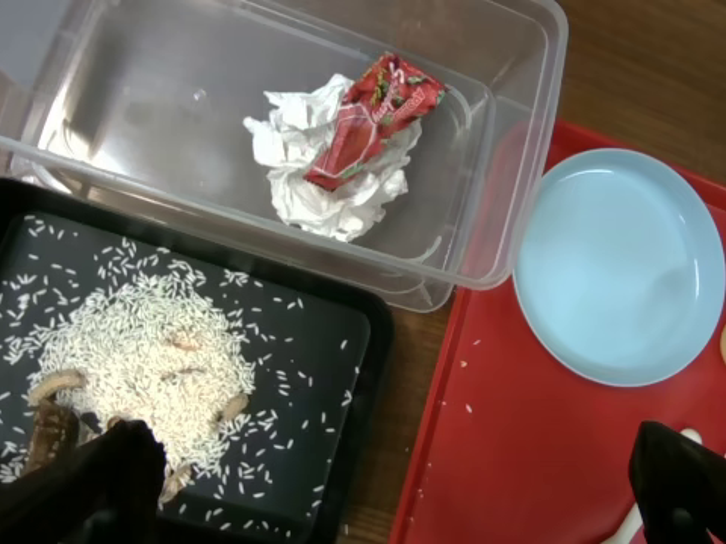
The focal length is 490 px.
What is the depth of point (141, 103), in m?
0.341
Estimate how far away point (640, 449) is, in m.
0.092
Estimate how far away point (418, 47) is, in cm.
36.7
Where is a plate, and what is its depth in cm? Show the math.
Pixel: (619, 272)
Opposite edges: (588, 379), (659, 162)
Span in pixels = sqrt((659 - 588)^2 + (379 - 162)^2) = 228 px
Physical span ≈ 18.5 cm
Distance from the camera = focal length * physical span / span in pixels = 490 * 18.5 / 228 = 39.8 cm
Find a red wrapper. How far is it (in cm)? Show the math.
Pixel: (394, 95)
Opposite edges: (342, 99), (385, 142)
Span in pixels = sqrt((385 - 342)^2 + (142 - 99)^2) = 61 px
Physical span ≈ 4.1 cm
Distance from the camera = focal length * physical span / span in pixels = 490 * 4.1 / 61 = 32.9 cm
